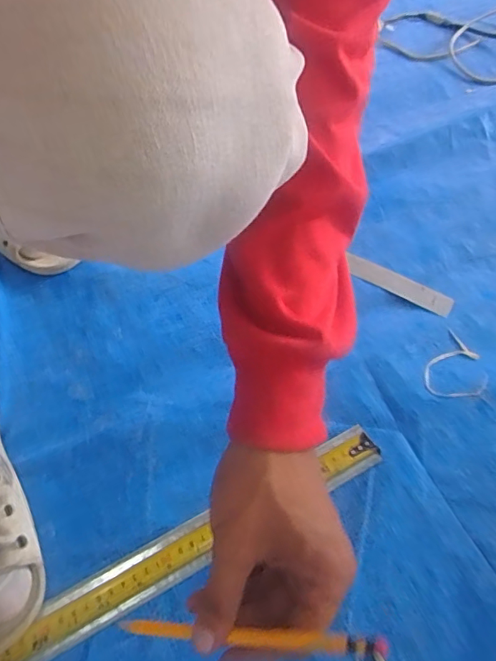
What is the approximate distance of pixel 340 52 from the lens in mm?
243

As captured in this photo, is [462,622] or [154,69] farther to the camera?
[462,622]

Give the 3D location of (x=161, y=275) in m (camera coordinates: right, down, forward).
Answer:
(-0.093, -0.059, 0.535)

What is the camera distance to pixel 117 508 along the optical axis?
1.401 feet

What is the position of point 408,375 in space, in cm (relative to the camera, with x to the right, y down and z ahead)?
(15.8, 4.4, 48.4)

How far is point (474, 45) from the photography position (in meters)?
0.78

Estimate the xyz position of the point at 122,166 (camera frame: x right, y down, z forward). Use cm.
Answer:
(-3.7, -4.9, 14.5)

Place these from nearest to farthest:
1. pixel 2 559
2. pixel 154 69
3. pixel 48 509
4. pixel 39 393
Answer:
pixel 154 69, pixel 2 559, pixel 48 509, pixel 39 393

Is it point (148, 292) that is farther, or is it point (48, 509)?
point (148, 292)

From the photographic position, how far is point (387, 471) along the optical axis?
0.44 m

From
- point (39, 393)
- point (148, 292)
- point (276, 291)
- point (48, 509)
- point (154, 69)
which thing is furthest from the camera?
point (148, 292)

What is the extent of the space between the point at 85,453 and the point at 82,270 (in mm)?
203

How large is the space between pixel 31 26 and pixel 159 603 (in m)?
0.39

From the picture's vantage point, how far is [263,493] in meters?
0.25

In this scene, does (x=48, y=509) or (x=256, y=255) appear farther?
(x=48, y=509)

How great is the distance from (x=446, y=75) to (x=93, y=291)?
0.61m

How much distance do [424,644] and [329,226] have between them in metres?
0.33

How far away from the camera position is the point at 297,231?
26.1 cm

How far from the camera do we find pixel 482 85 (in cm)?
70.7

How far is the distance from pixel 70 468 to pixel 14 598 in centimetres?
10.7

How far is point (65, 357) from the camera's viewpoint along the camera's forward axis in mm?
497

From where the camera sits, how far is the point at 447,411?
46.7cm

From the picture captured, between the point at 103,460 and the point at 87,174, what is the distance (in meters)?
0.35
